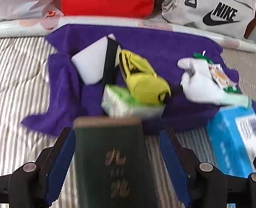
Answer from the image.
What's the camera's distance to the surface at <214, 189>? I need it in m.
Answer:
0.07 m
What's nearer the camera in this picture, the surface at <185, 85> or the surface at <168, 123>?
Answer:
the surface at <168, 123>
The surface at <194, 171> closer than 0.048 m to the lens? Return a boolean.
Answer:
false
